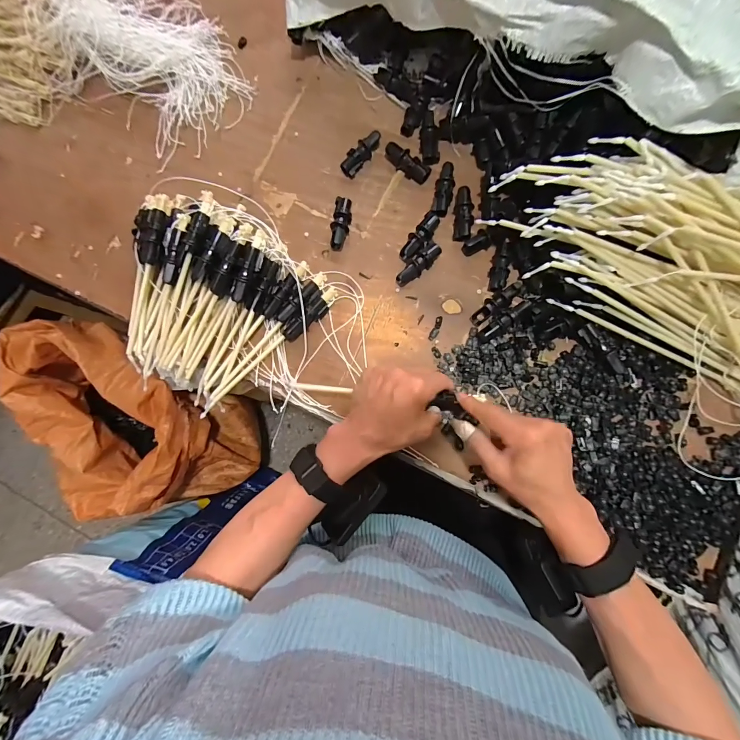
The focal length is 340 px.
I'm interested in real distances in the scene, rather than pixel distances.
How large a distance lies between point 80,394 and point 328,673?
2.734ft

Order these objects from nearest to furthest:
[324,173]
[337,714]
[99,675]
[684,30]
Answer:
[337,714] < [99,675] < [684,30] < [324,173]

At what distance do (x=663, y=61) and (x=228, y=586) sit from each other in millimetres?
580

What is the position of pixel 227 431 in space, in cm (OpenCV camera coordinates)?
(-33.2, 14.2, 80.1)

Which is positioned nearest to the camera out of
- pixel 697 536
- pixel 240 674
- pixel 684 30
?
pixel 240 674

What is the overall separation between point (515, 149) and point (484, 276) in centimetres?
15.9

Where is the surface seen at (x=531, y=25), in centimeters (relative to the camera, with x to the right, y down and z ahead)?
(15.5, -33.2, 33.2)

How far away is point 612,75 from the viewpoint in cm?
33.3

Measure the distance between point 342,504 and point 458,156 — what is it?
1.512 feet

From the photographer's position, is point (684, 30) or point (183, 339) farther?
point (183, 339)

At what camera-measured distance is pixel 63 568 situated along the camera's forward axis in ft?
1.793

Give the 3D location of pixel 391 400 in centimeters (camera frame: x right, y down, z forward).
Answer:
(2.0, 2.8, 31.3)

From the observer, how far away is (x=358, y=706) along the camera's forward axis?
6.51 inches

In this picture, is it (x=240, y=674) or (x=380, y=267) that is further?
(x=380, y=267)

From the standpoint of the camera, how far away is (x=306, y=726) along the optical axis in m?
0.156

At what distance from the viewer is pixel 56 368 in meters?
0.726

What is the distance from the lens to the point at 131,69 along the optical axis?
47.5cm

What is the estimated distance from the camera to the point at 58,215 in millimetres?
491

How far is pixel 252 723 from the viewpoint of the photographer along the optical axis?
161mm

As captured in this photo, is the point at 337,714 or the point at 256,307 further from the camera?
the point at 256,307

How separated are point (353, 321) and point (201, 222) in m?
0.211

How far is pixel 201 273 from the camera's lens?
0.415 metres

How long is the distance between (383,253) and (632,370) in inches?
12.96
